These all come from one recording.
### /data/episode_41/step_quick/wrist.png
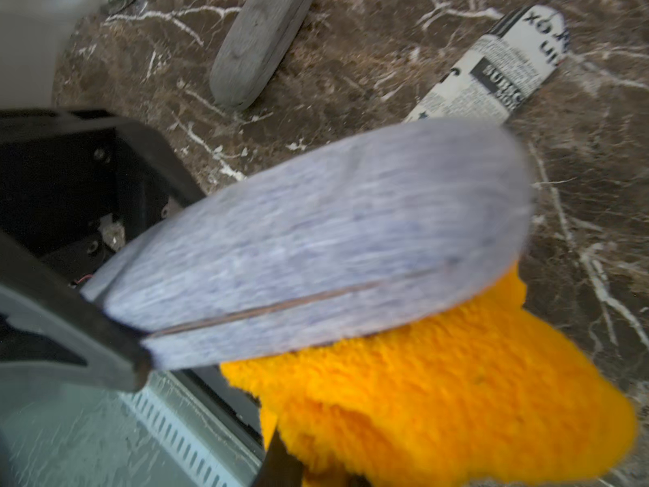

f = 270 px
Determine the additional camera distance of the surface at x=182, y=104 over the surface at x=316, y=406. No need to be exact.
~31cm

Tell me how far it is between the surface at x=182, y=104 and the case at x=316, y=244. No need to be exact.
~41cm

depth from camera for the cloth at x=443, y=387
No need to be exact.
~5cm

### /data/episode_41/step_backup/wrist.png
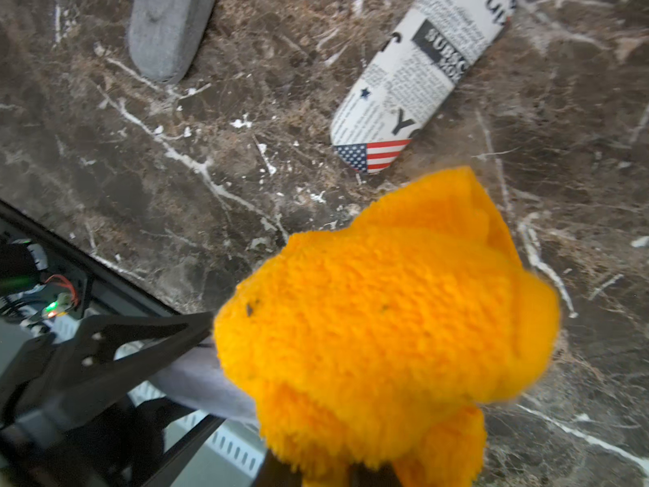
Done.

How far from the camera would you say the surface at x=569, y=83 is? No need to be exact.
~20cm

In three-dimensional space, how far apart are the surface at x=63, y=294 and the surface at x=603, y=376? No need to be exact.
~57cm

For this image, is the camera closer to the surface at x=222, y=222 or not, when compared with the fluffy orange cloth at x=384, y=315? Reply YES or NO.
NO

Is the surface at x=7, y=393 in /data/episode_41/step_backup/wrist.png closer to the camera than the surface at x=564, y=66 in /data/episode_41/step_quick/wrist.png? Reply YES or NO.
YES

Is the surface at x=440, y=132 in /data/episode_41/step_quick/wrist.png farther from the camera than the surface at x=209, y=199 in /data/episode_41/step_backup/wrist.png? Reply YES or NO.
NO

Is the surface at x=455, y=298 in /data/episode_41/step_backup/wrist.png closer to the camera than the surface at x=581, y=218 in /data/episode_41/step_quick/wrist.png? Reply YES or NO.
YES

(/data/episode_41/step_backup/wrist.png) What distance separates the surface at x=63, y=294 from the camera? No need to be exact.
~35cm

